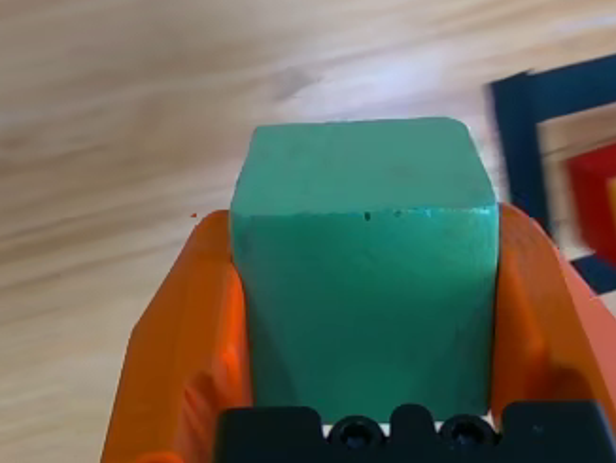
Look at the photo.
What is the distance between the camera and the green cube near [367, 252]?
118 millimeters
Could you tell me how far apart the point at [48, 397] and the point at [85, 282] really are?
51 millimeters
